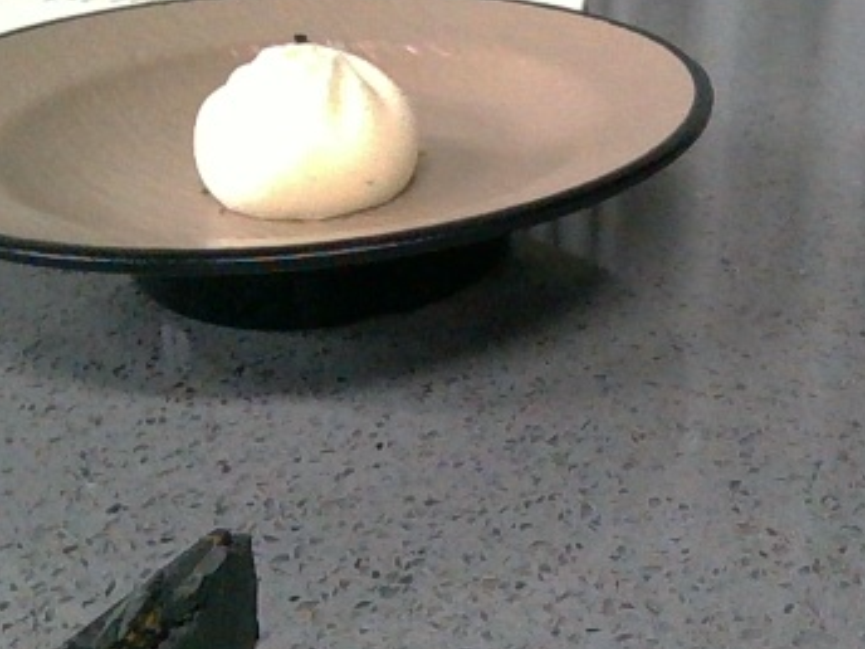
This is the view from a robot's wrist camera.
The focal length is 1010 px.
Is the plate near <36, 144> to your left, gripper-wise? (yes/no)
yes

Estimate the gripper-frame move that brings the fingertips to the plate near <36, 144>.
0.154 m left; 0.022 m down; 0.190 m forward

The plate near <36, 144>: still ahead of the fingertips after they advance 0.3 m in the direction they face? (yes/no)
no

